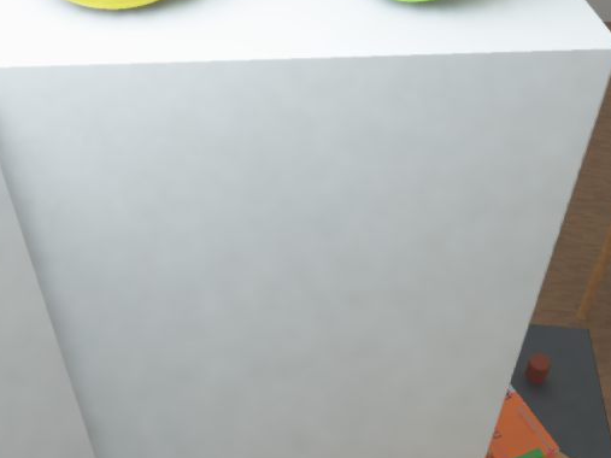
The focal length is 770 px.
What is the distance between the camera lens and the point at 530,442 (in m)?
0.771

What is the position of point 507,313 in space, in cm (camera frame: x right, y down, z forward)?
(13.6, 5.7, 51.0)

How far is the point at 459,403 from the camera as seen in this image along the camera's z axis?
0.576 meters

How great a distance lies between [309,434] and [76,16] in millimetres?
344

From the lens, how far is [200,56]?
365 millimetres

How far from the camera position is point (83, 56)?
1.189 ft

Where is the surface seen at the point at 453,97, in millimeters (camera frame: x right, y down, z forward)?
(75, -67, 389)

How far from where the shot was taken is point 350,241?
0.449 metres

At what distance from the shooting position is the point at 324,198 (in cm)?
42.5

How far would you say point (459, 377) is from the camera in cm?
55.3

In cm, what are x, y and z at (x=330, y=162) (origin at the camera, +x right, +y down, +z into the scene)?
(1.4, -3.5, 40.9)

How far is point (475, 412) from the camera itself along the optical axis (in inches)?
23.11

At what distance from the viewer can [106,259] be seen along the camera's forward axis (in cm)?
43.9
